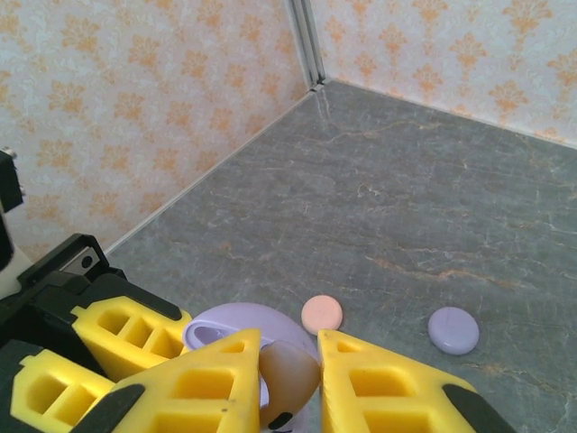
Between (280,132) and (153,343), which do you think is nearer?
(153,343)

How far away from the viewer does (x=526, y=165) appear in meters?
0.50

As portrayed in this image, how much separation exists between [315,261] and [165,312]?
0.36 meters

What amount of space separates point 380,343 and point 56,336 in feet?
1.09

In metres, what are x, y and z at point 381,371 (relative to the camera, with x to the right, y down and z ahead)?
(0.018, 0.032, 0.070)

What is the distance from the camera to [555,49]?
0.46 meters

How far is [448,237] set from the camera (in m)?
0.46

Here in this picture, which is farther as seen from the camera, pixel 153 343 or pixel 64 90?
pixel 64 90

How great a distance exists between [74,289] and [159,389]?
0.328 ft

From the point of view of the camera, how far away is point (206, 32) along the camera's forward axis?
0.65 m

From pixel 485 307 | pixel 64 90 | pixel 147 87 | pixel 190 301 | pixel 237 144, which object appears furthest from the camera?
pixel 237 144

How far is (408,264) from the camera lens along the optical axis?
17.59 inches

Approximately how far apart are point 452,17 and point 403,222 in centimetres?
32.6

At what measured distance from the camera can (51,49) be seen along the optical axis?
509 millimetres

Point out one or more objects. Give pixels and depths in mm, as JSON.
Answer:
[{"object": "lilac puck", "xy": [453, 329], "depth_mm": 364}, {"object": "pink puck", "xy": [322, 312], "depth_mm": 416}]

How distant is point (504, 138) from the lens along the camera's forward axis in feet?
1.77

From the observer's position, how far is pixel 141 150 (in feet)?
2.18

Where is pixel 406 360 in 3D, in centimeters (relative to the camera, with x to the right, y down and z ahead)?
(2.4, 3.0, 7.2)
